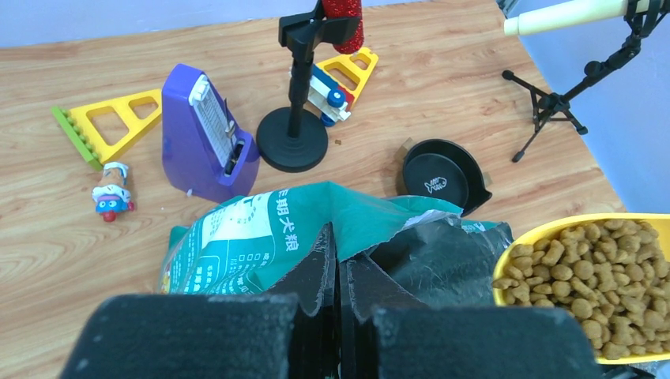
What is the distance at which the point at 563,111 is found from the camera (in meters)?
0.610

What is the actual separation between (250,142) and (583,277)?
1.292ft

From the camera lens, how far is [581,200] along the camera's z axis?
23.66 inches

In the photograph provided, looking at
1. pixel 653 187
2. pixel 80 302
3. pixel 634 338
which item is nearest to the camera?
pixel 634 338

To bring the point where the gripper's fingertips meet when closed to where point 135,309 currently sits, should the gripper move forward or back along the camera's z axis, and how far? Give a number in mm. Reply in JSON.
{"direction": "back", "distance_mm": 116}

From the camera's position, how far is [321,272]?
0.302ft

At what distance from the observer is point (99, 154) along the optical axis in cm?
45.2

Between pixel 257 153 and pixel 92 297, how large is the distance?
0.267 m

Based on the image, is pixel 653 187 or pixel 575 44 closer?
pixel 653 187

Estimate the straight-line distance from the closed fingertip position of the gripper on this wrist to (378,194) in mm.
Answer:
383

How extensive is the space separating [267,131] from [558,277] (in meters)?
0.445

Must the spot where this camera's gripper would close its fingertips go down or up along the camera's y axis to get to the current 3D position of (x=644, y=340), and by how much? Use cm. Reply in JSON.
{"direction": "down", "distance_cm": 4.0}

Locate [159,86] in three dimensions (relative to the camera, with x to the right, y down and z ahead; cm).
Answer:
(-28.0, -16.4, 52.2)

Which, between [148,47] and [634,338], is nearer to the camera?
[634,338]

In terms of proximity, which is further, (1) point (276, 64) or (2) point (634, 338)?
(1) point (276, 64)

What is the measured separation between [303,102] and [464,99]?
0.348 meters

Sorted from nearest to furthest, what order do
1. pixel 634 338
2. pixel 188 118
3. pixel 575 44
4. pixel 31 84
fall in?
pixel 634 338
pixel 188 118
pixel 31 84
pixel 575 44

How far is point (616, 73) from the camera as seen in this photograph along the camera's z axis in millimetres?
621

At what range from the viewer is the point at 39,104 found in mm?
477

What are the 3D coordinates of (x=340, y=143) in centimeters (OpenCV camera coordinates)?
(0.0, -7.9, 54.8)

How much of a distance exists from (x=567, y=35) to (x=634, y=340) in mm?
754

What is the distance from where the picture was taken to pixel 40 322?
15.25 inches

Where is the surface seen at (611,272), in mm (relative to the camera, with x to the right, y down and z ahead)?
(108, 32, 135)

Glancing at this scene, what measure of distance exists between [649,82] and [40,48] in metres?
0.984

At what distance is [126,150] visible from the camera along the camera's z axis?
476 millimetres

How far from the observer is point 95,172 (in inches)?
18.02

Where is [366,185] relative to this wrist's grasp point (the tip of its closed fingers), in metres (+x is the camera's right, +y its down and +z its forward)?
(0.040, -0.029, 0.381)
